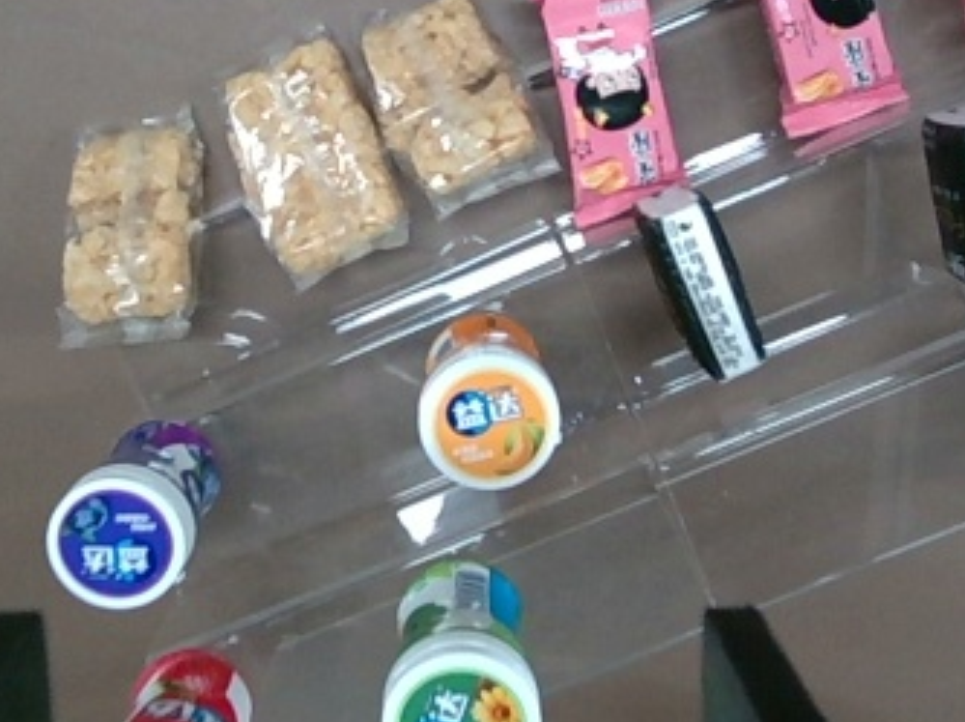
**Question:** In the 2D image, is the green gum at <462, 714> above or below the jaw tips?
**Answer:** Below

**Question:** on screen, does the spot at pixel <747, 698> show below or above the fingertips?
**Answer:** Below

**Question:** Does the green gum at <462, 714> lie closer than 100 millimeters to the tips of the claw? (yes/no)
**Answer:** No

